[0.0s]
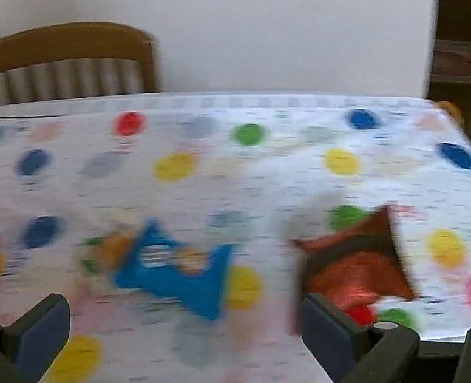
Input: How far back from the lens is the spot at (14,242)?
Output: Its depth is about 0.392 m.
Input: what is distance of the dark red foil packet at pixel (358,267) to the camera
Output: About 0.294 m from the camera.
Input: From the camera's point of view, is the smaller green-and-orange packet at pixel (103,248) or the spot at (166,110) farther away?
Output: It would be the spot at (166,110).
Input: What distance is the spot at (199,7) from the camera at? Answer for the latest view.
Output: Estimated at 1.121 m.
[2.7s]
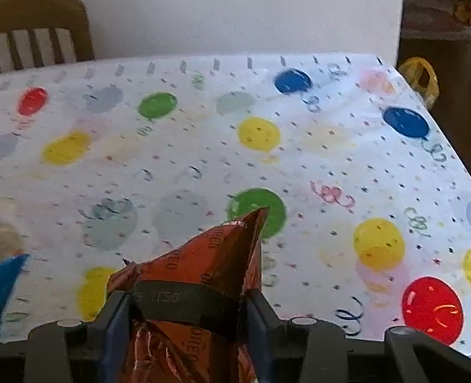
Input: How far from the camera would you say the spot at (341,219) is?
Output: It's 0.321 m away.
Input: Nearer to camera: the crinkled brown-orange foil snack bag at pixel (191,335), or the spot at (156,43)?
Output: the crinkled brown-orange foil snack bag at pixel (191,335)
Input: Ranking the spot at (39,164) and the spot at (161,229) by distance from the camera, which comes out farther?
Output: The spot at (39,164) lies farther out.
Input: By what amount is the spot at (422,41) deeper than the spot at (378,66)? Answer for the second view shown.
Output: The spot at (422,41) sits 1.644 m further back.
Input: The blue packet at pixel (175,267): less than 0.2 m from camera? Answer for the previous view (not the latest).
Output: nope
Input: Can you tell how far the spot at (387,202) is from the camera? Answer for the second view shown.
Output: Approximately 0.329 m.
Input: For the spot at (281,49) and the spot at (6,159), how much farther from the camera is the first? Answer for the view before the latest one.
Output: Roughly 0.690 m.
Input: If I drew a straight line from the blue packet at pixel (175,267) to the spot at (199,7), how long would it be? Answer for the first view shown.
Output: Roughly 0.964 m.
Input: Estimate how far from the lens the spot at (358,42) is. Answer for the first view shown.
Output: About 1.175 m.
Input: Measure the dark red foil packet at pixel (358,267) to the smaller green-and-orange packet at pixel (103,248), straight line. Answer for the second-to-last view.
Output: Straight line: 0.191 m.
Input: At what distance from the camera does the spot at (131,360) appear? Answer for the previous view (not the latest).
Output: I'd estimate 0.296 m.
